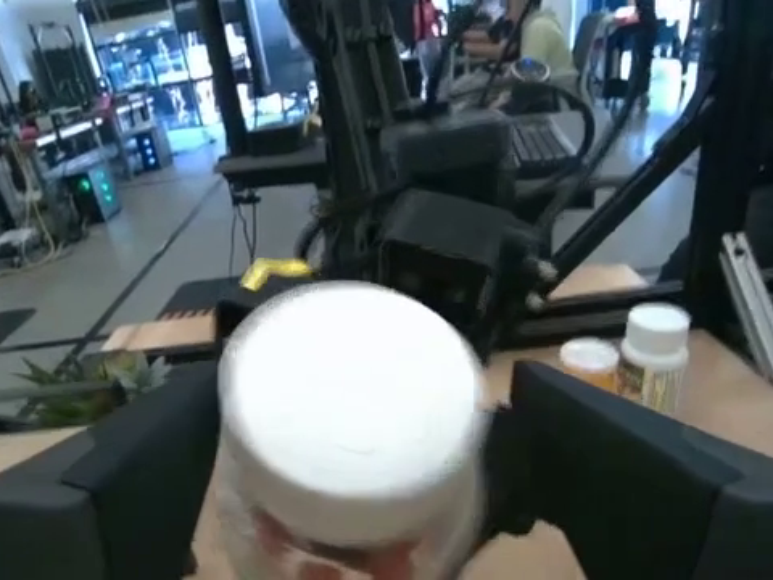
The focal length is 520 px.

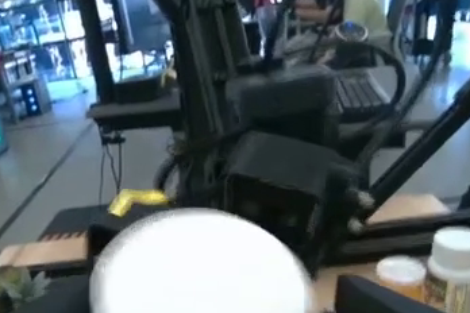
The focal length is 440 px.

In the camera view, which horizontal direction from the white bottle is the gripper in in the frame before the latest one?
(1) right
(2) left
2
